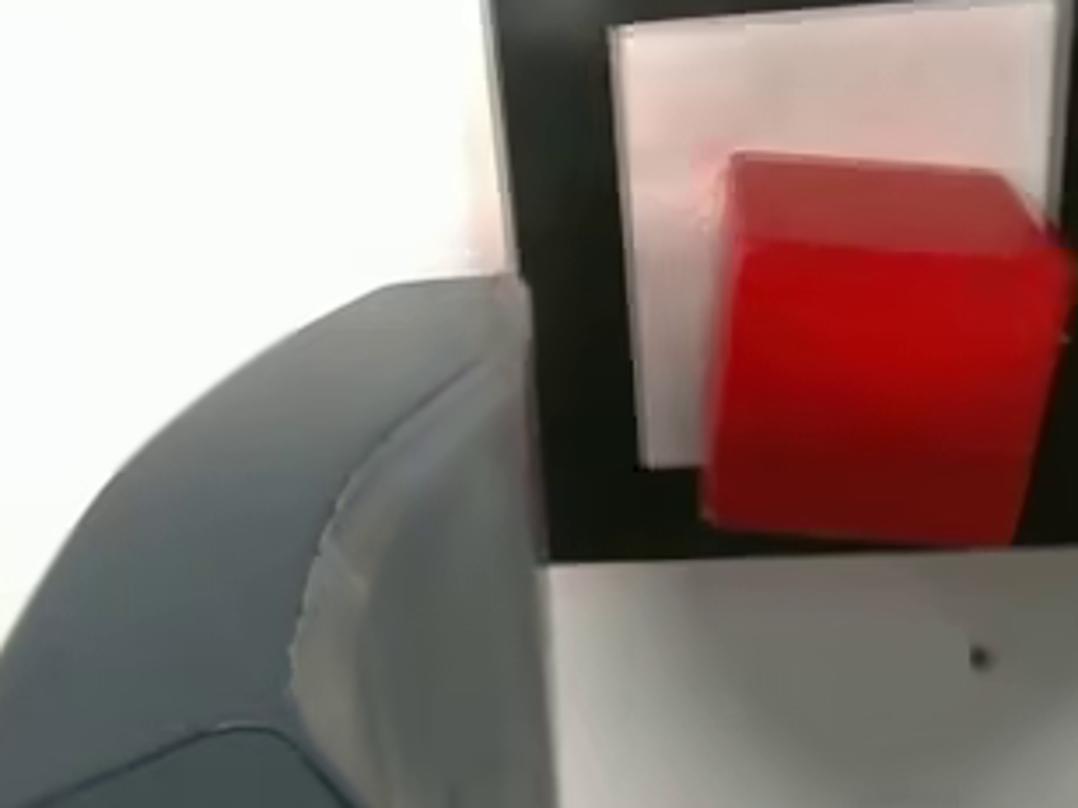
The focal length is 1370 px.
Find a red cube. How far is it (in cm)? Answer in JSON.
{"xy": [897, 295], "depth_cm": 16.8}
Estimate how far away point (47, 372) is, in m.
0.228
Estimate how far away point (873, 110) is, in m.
0.196
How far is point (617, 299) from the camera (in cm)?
21.2
